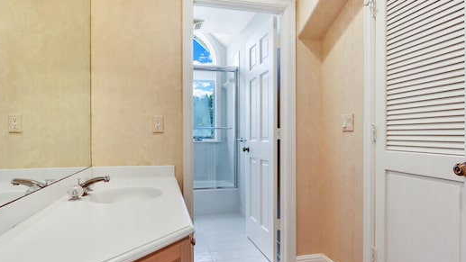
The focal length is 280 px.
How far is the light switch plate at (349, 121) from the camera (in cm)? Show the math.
Edge pixels: (348, 113), (348, 132)
Actual size ~ 12.4 cm
Apparent size = 132 - 113 = 19 px
Distance from the camera = focal length * actual size / apparent size = 280 * 12.4 / 19 = 182.7 cm
